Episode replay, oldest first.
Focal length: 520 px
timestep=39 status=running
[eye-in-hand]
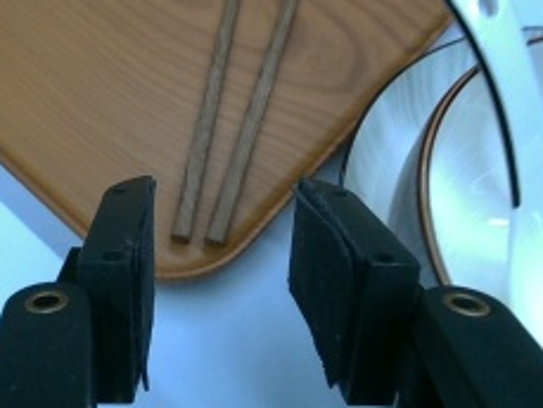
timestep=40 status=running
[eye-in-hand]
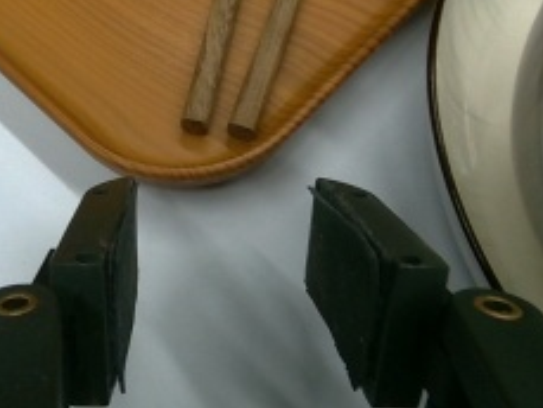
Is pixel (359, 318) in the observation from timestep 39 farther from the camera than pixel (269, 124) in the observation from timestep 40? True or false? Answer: False.
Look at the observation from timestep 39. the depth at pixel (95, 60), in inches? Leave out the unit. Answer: 8.2
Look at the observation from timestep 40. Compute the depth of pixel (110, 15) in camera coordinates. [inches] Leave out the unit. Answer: 5.6
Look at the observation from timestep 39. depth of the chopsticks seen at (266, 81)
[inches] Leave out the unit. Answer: 8.5
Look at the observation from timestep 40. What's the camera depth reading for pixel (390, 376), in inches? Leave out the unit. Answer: 3.1
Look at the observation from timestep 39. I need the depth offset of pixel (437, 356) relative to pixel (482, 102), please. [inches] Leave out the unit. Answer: -2.8
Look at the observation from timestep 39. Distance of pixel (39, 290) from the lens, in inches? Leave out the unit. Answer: 2.7
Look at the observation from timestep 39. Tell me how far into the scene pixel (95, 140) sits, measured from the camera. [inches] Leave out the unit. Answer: 7.6
